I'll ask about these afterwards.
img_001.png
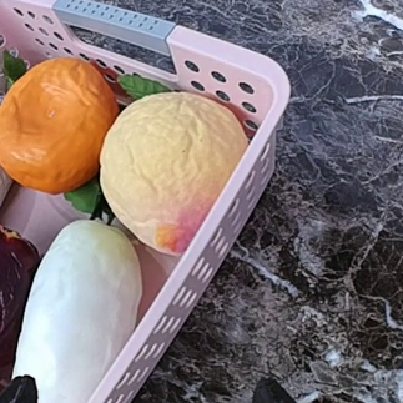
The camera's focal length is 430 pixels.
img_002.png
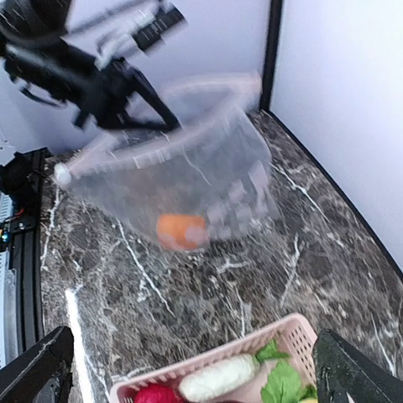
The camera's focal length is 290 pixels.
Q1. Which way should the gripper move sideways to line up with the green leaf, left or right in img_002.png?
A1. right

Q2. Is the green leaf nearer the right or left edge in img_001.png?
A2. left

